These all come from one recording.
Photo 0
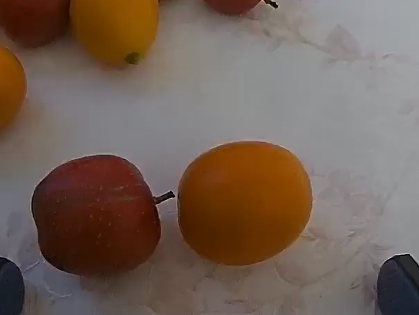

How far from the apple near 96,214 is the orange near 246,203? Approx. 0.034 m
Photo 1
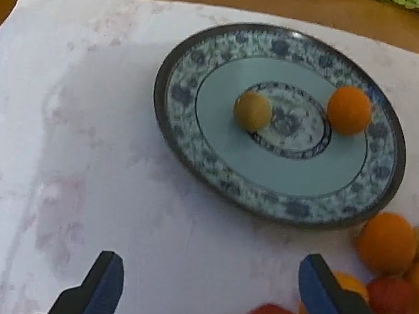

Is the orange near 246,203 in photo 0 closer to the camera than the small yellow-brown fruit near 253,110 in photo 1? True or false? True
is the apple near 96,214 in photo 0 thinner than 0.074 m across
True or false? True
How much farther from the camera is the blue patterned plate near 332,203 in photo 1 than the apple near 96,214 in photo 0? 0.091 m
